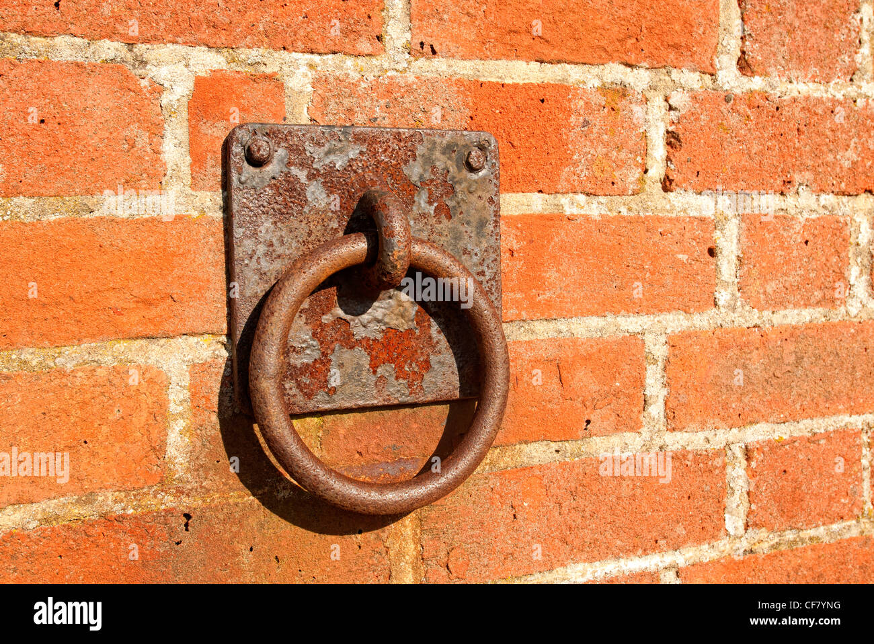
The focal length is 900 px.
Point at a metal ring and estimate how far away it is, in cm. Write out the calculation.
Position in the image: (275, 372)
Edge pixels: (280, 277), (459, 484)
Apparent size = sqrt((459 - 280)**2 + (484 - 277)**2) = 274 px
True size ~ 14.2 cm
Distance = focal length * true size / apparent size = 900 * 14.2 / 274 = 46.6 cm
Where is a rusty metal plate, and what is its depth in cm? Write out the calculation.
Position in the image: (341, 309)
Edge pixels: (323, 126), (396, 404)
Apparent size = sqrt((396 - 323)**2 + (404 - 126)**2) = 287 px
True size ~ 16.0 cm
Distance = focal length * true size / apparent size = 900 * 16.0 / 287 = 50.2 cm
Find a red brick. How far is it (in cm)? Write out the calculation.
Position in the image: (514, 119)
Edge pixels: (314, 87), (645, 150)
Apparent size = sqrt((645 - 314)**2 + (150 - 87)**2) = 337 px
True size ~ 20.3 cm
Distance = focal length * true size / apparent size = 900 * 20.3 / 337 = 54.2 cm
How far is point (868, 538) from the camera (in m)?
0.640
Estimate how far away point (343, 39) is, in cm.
50.3
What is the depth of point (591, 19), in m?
0.548
